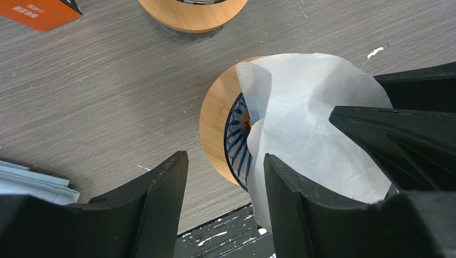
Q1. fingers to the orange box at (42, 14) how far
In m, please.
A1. 0.252 meters

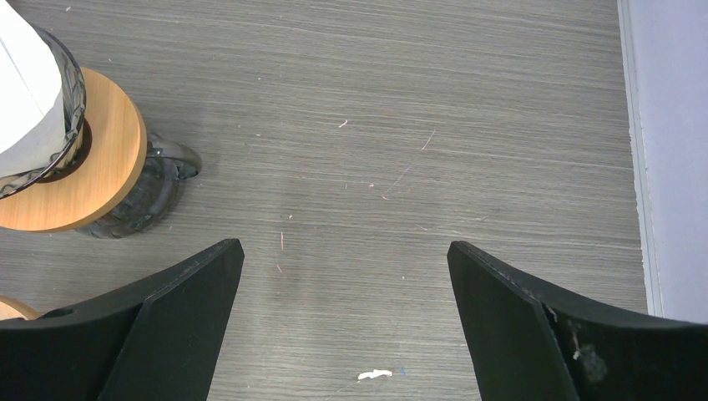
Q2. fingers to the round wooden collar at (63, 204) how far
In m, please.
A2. 0.205 meters

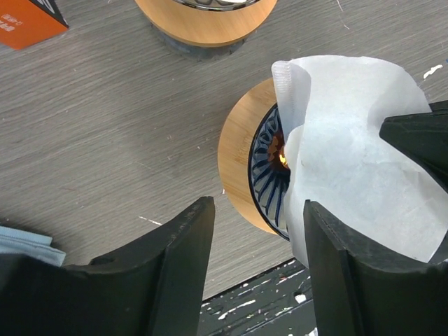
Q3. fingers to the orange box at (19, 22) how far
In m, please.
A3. 0.257 meters

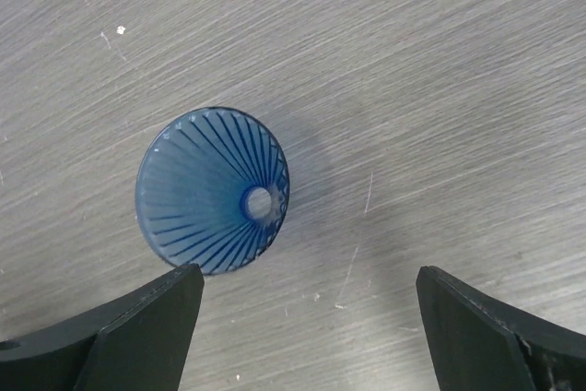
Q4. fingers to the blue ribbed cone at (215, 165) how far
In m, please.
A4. 0.130 meters

